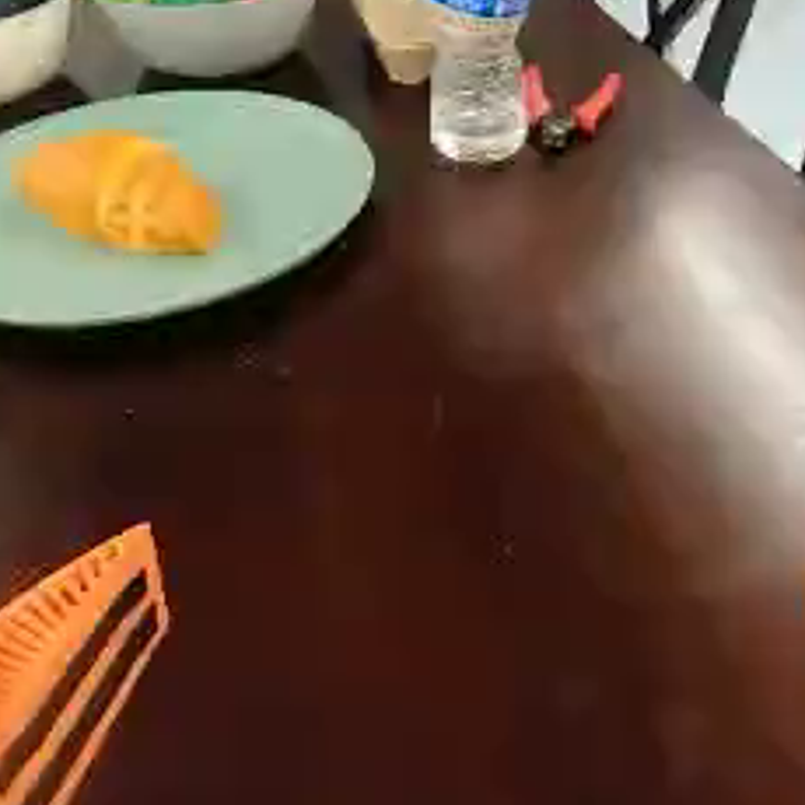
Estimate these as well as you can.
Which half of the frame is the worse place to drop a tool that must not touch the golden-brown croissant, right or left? left
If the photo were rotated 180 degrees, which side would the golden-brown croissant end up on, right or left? right
